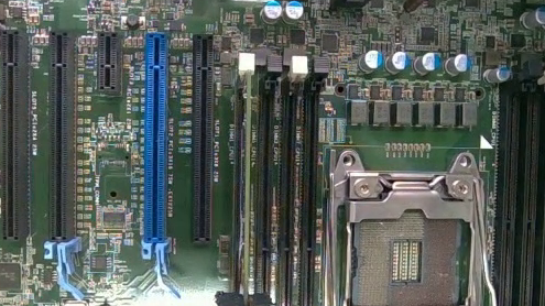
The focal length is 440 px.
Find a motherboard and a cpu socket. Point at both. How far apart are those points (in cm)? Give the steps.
Motherboard: at (138, 132), depth ~ 19.6 cm
Cpu socket: at (405, 253), depth ~ 20.1 cm
Offset in the image plane ~ 13.5 cm
Depth offset = 20.1 - 19.6 = 0.5 cm
Distance = sqrt(offset in the image plane**2 + depth offset**2) = sqrt(13.5**2 + 0.5**2) = 13.5 cm
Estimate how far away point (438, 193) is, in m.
0.198
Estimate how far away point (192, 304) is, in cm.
19.9
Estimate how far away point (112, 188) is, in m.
0.196
